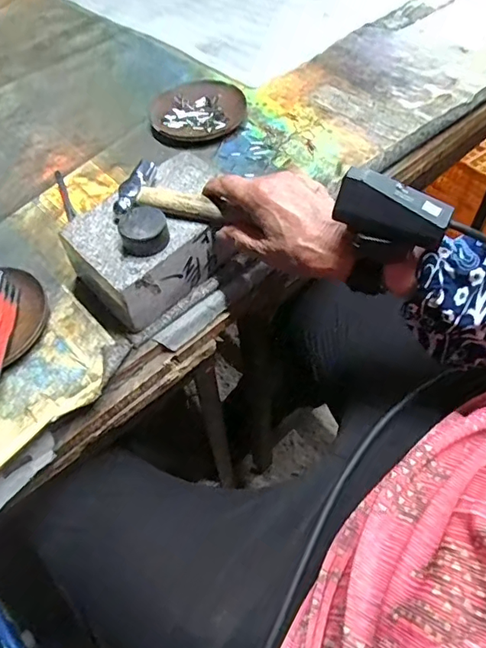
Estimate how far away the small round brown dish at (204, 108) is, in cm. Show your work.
Endpoints: (150, 121), (246, 103)
Physical size ≈ 12.0 cm
Size in pixels = √((246 − 150)² + (121 − 103)²) = 98 px
Focal length ≈ 490 px
Distance = focal length × physical size / size in pixels = 490 × 12.0 / 98 = 60.0 cm
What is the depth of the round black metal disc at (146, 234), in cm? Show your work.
Endpoints: (118, 231), (169, 231)
Physical size ≈ 4.1 cm
Size in pixels = 169 − 118 = 51 px
Distance = focal length × physical size / size in pixels = 490 × 4.1 / 51 = 39.4 cm
